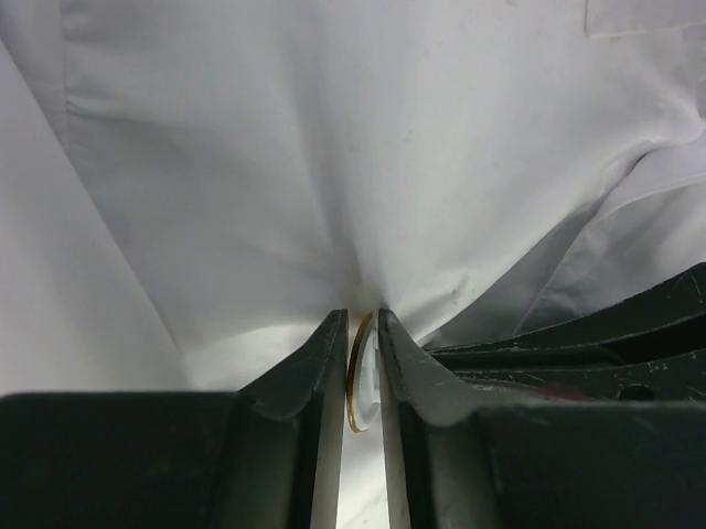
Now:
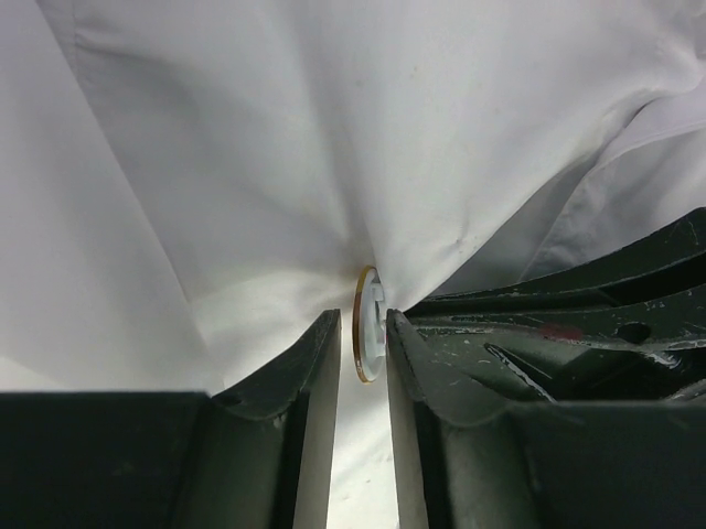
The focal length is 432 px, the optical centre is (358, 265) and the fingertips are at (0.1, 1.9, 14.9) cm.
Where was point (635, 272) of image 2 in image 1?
[638, 329]
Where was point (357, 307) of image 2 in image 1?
[354, 357]
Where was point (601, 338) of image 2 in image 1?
[603, 401]
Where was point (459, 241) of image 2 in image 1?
[456, 292]
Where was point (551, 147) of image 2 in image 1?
[551, 199]
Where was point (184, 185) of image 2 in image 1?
[178, 242]
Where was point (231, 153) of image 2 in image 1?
[226, 209]
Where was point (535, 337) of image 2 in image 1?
[535, 397]
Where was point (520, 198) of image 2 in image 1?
[519, 251]
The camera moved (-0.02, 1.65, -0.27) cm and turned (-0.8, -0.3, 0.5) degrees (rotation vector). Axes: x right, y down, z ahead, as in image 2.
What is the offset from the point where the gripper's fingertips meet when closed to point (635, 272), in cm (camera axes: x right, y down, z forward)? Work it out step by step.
In image 1: (638, 329)
Lens distortion: small
Corrected for the turn = (638, 329) rotated by (0.8, 0.3, -0.5) degrees = (641, 321)
Disparity in y = 321 - 272 = 49 px
Pixels from centre = 321 - 265 = 56 px
Depth = (focal length * move down - pixels from centre * move ahead) / disparity = (432 * 1.65 - 56 * (-0.27)) / 49 = (712.8 - (-15.12)) / 49 = 727.92 / 49 = 14.9 cm
Right of the camera: about 9.7 cm
Down from the camera: about 0.3 cm
Offset = (right, down, depth) - fingertips = (9.7, 0.3, 14.9) - (0.1, 1.9, 14.9) = (9.6, -1.6, 0.0) cm
Between the fingers? no
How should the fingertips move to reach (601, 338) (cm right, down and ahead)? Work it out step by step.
In image 1: (603, 401)
Lens distortion: small
Corrected for the turn = (603, 401) rotated by (0.8, 0.3, -0.5) degrees = (606, 393)
Disparity in y = 393 - 338 = 55 px
Pixels from centre = 393 - 265 = 128 px
Depth = (focal length * move down - pixels from centre * move ahead) / disparity = (432 * 1.65 - 128 * (-0.27)) / 55 = (712.8 - (-34.56)) / 55 = 747.36 / 55 = 13.6 cm
Right of the camera = (x - centre x) * depth / focal length = (601 - 358) * 13.6 / 432 = 7.6 cm
Down from the camera = (y - centre y) * depth / focal length = (338 - 265) * 13.6 / 432 = 2.3 cm
Offset = (right, down, depth) - fingertips = (7.6, 2.3, 13.6) - (0.1, 1.9, 14.9) = (7.5, 0.4, -1.3) cm
Between the fingers? no
